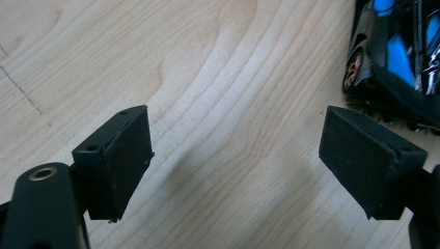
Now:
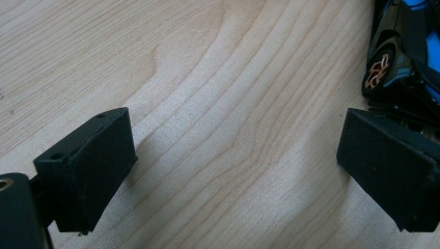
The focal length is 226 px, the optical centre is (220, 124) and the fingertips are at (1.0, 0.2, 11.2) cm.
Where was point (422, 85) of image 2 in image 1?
[381, 84]
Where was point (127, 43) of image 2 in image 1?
[137, 60]
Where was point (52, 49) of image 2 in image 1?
[76, 70]
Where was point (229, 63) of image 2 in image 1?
[225, 72]
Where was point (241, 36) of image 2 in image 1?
[234, 47]
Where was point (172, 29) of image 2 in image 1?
[174, 45]
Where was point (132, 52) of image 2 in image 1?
[141, 68]
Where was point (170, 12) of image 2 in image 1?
[172, 30]
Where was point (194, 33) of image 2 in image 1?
[193, 47]
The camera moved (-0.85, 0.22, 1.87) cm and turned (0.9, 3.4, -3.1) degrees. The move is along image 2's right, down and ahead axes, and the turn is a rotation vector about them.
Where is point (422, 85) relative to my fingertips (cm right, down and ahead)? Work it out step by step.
In image 1: (381, 84)
Lens distortion: small
Without the rotation = (381, 84) rotated by (-0.9, -3.4, 3.1) degrees = (363, 97)
Shift in x = 363 - 422 = -59 px
Pixels from centre = 363 - 220 = 143 px
Depth = (focal length · move right - pixels from centre · move ahead) / shift = (226 · (-0.85) - 143 · 1.87) / (-59) = (-192.1 - 267.41) / (-59) = -459.51 / (-59) = 7.8 cm
Right of the camera = (x - centre x) · depth / focal length = (422 - 220) · 7.8 / 226 = 7.0 cm
Down from the camera = (y - centre y) · depth / focal length = (85 - 124) · 7.8 / 226 = -1.3 cm
From the fingertips = (right, down, depth) - fingertips = (7.0, -1.3, 7.8) - (1.0, 0.2, 11.2) = (6.0, -1.5, -3.4) cm
If I closed now, would that point be between the fingertips? no
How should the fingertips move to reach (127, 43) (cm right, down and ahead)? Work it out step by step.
In image 1: (137, 60)
Lens distortion: small
Without the rotation = (137, 60) rotated by (-0.9, -3.4, 3.1) degrees = (125, 58)
Shift in y = 58 - 43 = 15 px
Pixels from centre = 58 - 124 = -66 px
Depth = (focal length · move down - pixels from centre · move ahead) / shift = (226 · 0.22 - (-66) · 1.87) / 15 = (49.72 - (-123.42)) / 15 = 173.14 / 15 = 11.5 cm
Right of the camera = (x - centre x) · depth / focal length = (127 - 220) · 11.5 / 226 = -4.7 cm
Down from the camera = (y - centre y) · depth / focal length = (43 - 124) · 11.5 / 226 = -4.1 cm
From the fingertips = (right, down, depth) - fingertips = (-4.7, -4.1, 11.5) - (1.0, 0.2, 11.2) = (-5.7, -4.3, 0.3) cm
If I closed now, would that point be between the fingertips? no
